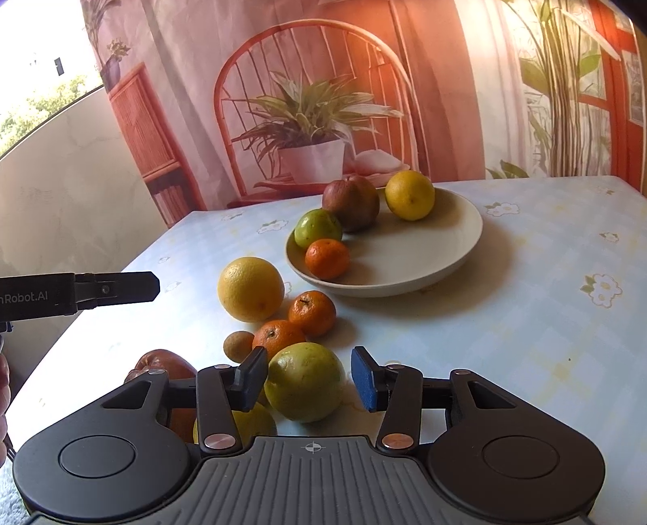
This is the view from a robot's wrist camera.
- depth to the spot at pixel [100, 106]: 69.8 cm.
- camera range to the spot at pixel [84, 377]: 26.9 cm.
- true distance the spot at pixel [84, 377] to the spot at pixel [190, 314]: 16.0 cm.
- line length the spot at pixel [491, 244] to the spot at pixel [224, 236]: 37.2 cm.
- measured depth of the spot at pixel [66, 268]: 82.2 cm.
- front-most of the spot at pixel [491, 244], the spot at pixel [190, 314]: The spot at pixel [491, 244].
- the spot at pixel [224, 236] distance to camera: 45.8 cm.
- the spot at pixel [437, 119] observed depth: 43.6 cm.
